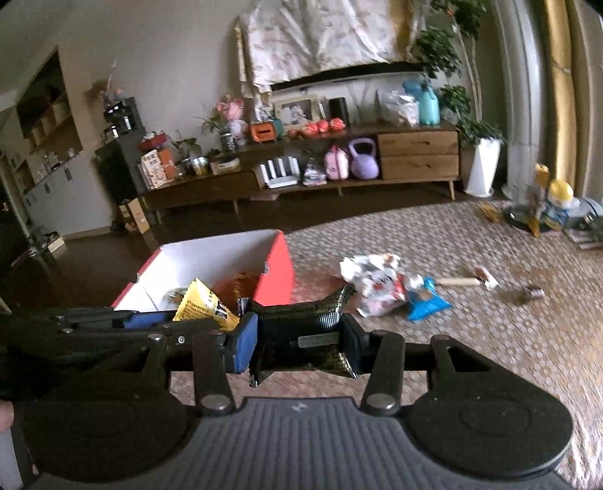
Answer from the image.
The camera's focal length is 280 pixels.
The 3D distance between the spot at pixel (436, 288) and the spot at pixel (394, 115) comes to 1.44 m.
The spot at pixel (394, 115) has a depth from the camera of 1.51 m.
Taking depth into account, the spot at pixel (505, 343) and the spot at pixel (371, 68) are 1.81 m apart.
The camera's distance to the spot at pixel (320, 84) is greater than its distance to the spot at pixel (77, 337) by 1.64 m.
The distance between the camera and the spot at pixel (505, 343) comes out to 0.31 m.
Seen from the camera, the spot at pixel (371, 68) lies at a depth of 1.52 m.
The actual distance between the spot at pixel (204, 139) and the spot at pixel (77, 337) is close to 2.40 m.
